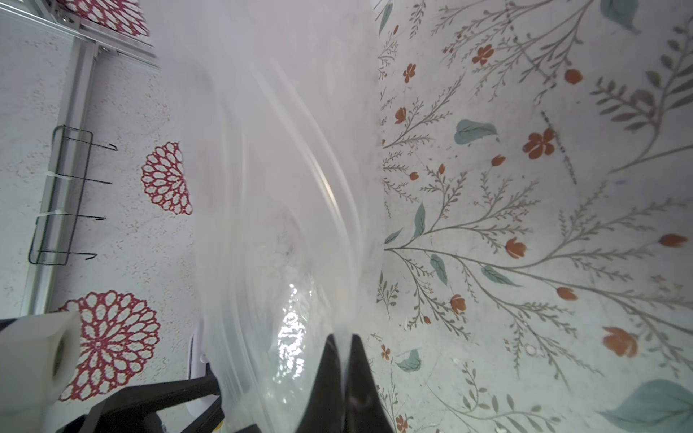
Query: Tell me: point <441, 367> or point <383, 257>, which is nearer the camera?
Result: point <441, 367>
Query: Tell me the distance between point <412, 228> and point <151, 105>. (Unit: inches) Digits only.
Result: 26.2
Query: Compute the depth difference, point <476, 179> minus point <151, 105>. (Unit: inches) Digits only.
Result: -15.4
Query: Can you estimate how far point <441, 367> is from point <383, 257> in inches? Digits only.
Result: 3.8
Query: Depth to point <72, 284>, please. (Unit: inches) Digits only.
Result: 19.5
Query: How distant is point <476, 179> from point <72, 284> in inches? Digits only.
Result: 29.3
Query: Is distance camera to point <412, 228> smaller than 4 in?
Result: Nope
